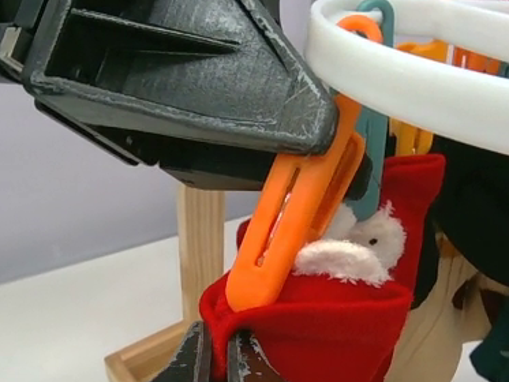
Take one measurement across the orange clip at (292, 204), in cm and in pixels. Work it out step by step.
Physical size ~ 2.0 cm
Opposite edges: (263, 190), (330, 223)
Apparent size = sqrt((330 - 263)**2 + (223 - 190)**2) = 75 px
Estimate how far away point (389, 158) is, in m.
0.166
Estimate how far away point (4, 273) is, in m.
0.821
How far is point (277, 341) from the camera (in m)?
0.135
